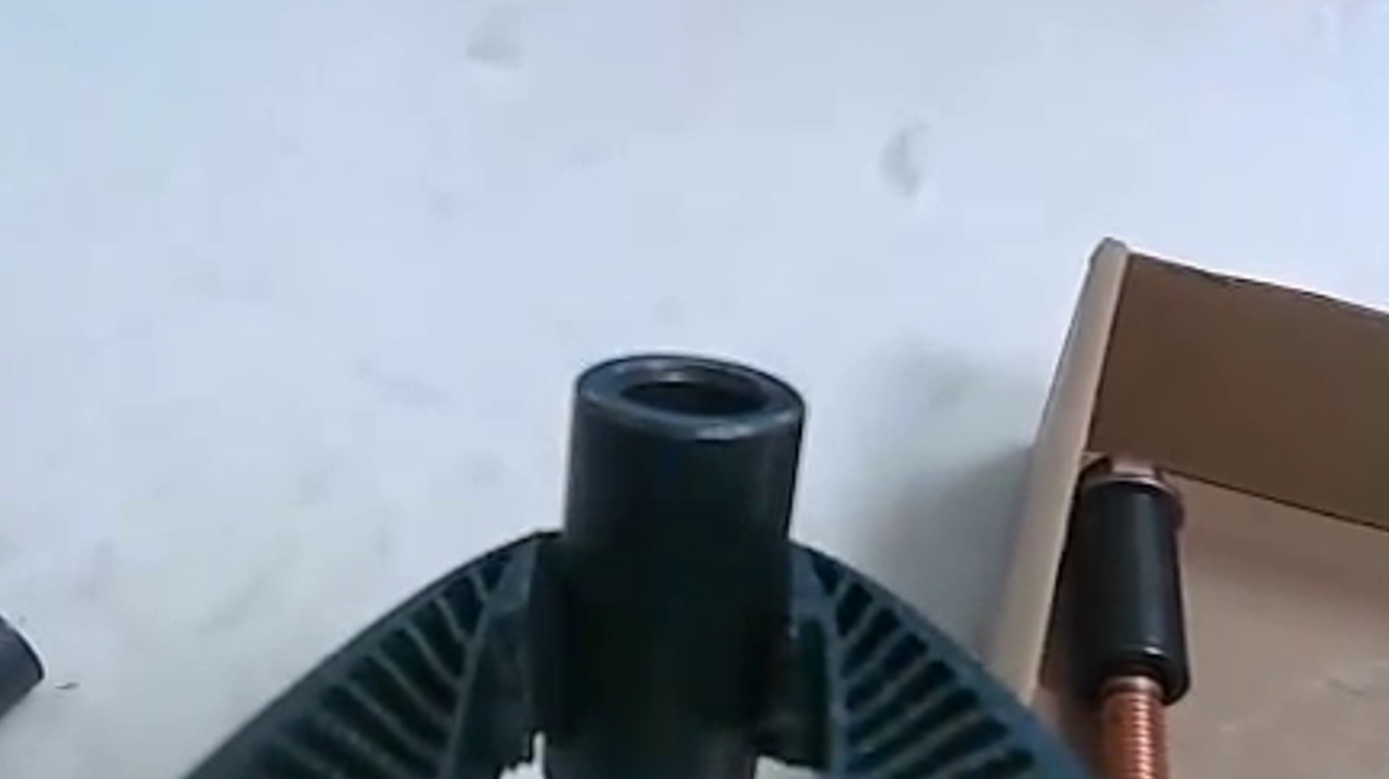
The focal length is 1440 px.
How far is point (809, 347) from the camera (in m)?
0.308
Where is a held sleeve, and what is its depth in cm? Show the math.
Location: (684, 524)
Edge pixels: (534, 591), (790, 594)
Size in the image = sqrt((790 - 534)^2 + (594 - 591)^2) = 256 px
Physical size ≈ 2.2 cm
Depth = focal length * physical size / size in the image = 1440 * 2.2 / 256 = 12.4 cm
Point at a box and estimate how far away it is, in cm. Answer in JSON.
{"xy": [1326, 347], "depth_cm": 25.1}
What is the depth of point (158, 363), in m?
0.299
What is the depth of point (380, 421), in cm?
28.9
